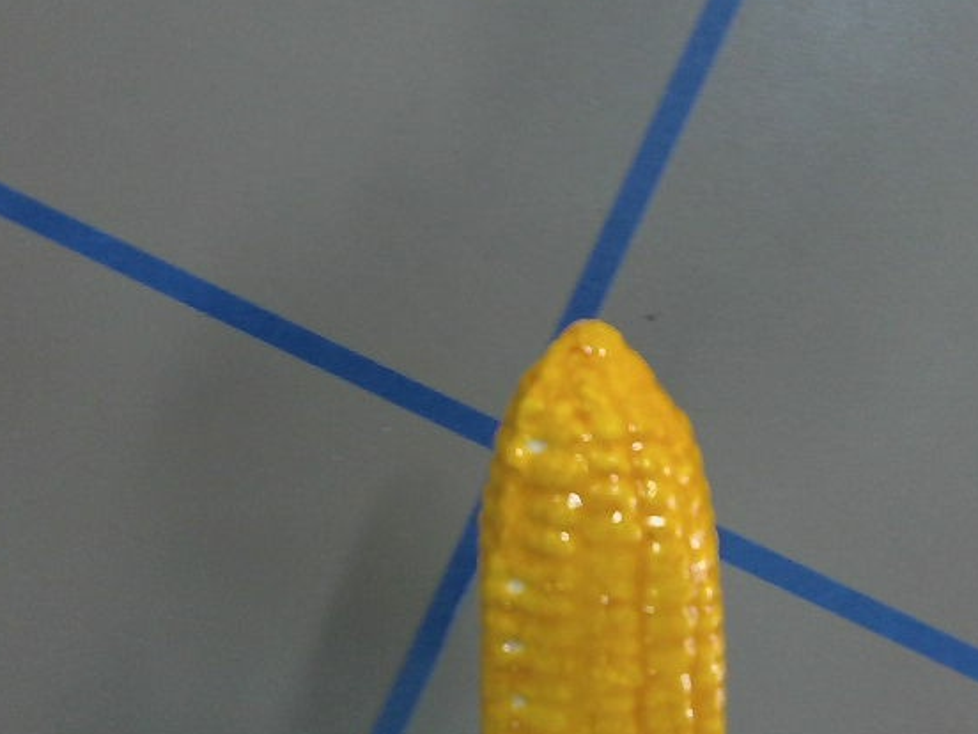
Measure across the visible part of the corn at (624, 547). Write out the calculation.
True span ≈ 3.9 cm
Edges: (481, 547), (716, 547)
Span in pixels = 716 - 481 = 235 px
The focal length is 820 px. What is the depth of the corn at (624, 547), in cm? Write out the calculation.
Depth = focal length · true span / span in pixels = 820 · 3.9 / 235 = 13.6 cm
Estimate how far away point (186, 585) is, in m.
0.274
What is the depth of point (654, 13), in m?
0.259
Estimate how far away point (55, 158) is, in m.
0.268
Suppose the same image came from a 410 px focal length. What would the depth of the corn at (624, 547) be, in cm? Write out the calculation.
Depth = focal length · true span / span in pixels = 410 · 3.9 / 235 = 6.8 cm
